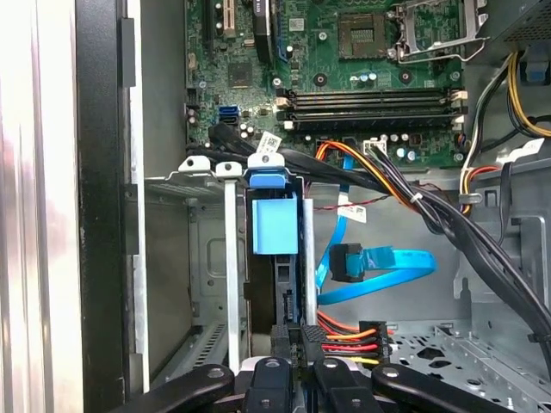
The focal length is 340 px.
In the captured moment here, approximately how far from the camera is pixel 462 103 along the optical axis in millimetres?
282

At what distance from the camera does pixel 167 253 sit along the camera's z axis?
25.5cm

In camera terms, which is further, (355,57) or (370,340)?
(355,57)

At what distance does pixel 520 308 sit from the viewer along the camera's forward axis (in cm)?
18.9

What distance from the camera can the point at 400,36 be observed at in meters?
0.298

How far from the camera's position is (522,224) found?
0.951ft

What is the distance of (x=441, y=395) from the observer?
0.317 feet

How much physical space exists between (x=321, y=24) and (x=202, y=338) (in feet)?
0.944

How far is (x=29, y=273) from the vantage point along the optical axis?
32.8 centimetres

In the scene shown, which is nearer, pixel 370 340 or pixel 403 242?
pixel 370 340

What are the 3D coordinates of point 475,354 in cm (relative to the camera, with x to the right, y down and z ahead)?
(15.6, 11.1, 26.0)

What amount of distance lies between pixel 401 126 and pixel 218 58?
17.3 centimetres

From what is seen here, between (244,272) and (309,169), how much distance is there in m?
0.099

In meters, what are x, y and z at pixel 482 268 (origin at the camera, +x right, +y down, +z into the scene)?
(0.122, 0.034, 0.197)

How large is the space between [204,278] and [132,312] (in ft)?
0.544

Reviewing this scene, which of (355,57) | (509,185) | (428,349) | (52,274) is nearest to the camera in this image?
(509,185)

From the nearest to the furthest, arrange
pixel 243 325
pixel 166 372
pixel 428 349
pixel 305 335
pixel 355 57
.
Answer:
1. pixel 305 335
2. pixel 243 325
3. pixel 166 372
4. pixel 428 349
5. pixel 355 57

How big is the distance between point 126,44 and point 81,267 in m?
0.101

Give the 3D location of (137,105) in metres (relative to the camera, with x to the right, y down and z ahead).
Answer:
(-0.062, -0.048, 0.154)

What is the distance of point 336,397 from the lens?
89mm

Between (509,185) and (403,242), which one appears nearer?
(509,185)

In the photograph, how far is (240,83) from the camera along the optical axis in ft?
0.996

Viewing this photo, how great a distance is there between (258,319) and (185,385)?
0.069 meters
